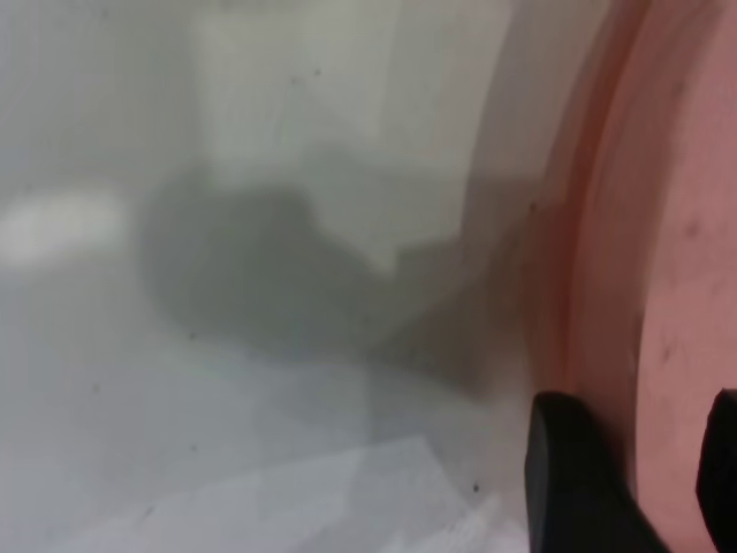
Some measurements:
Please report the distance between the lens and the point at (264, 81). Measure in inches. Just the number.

4.1

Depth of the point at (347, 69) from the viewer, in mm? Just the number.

111

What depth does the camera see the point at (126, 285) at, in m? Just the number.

0.102

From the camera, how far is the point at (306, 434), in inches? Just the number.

4.9

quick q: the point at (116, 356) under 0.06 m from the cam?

nope

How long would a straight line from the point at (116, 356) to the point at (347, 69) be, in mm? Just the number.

56

